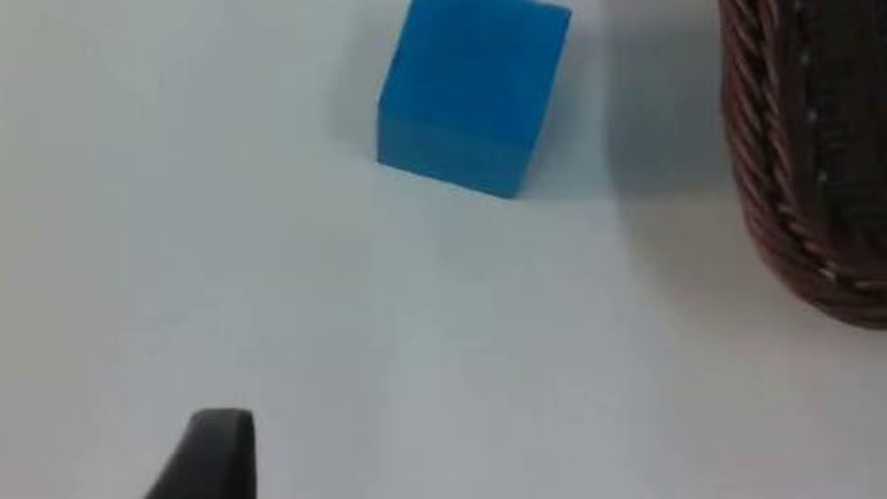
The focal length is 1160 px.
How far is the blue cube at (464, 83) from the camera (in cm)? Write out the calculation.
Physical size: about 4.7 cm
Edges: (393, 63), (545, 106)
Apparent size = sqrt((545 - 393)^2 + (106 - 63)^2) = 158 px
Distance = focal length * physical size / apparent size = 1160 * 4.7 / 158 = 34.5 cm
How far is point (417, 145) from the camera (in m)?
0.369
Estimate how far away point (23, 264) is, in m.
0.389
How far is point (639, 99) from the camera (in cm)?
39.7
